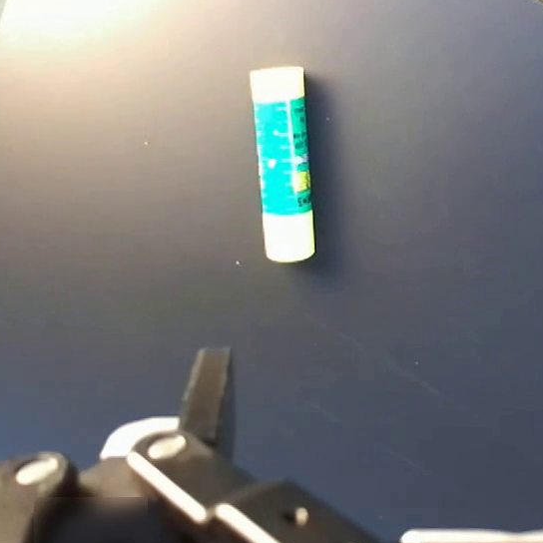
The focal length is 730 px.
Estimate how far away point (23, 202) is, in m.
0.51
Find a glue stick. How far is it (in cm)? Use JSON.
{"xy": [274, 81], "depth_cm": 42.1}
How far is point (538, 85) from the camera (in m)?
0.43
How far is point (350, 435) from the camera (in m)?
0.54
